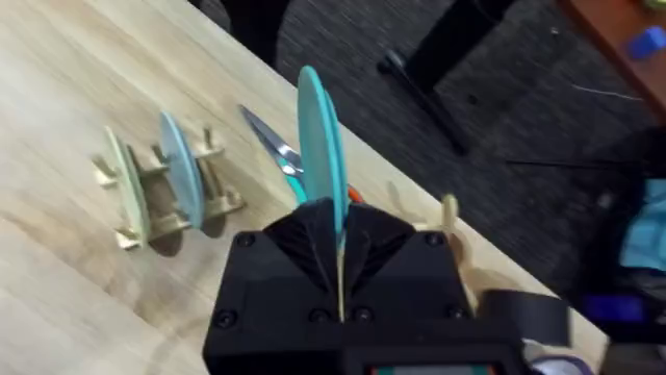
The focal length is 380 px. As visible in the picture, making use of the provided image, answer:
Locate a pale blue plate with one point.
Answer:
(179, 173)

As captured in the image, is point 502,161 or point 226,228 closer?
point 226,228

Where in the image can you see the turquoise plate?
(321, 147)

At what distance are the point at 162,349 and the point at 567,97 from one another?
213.6 centimetres

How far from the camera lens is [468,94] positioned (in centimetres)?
174.1

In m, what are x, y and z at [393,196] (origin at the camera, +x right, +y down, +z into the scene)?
(0.073, 0.018, 0.493)

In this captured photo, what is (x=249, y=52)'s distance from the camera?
0.490 metres

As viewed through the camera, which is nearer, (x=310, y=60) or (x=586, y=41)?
(x=310, y=60)

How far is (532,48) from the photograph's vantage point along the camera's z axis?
1968 millimetres

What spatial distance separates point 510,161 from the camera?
1.694 meters

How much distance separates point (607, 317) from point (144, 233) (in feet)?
5.042

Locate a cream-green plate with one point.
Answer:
[126,193]

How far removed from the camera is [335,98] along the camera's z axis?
60.14 inches

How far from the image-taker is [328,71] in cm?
155.2

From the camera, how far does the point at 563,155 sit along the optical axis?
1.803 meters

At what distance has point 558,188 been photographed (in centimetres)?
174.0

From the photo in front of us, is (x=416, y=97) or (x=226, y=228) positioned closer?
(x=226, y=228)

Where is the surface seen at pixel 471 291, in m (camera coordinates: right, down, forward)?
(0.172, 0.139, 0.487)

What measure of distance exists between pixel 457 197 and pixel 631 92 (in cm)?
136.7

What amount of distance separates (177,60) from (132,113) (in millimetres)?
84
